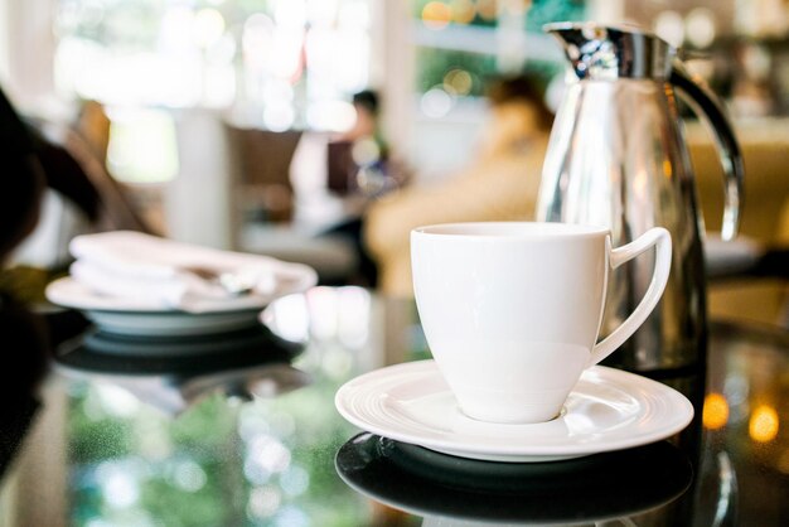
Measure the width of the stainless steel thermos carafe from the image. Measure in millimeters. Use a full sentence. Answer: A gripper closing on the stainless steel thermos carafe needs an opening of about 118mm.
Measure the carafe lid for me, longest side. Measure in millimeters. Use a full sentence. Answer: The span of the carafe lid along its longest direction is 76mm.
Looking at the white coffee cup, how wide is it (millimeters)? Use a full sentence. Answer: The breadth of the white coffee cup is about 89mm.
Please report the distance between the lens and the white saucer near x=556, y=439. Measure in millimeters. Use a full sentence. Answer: The scene depth at the white saucer near x=556, y=439 is 575mm.
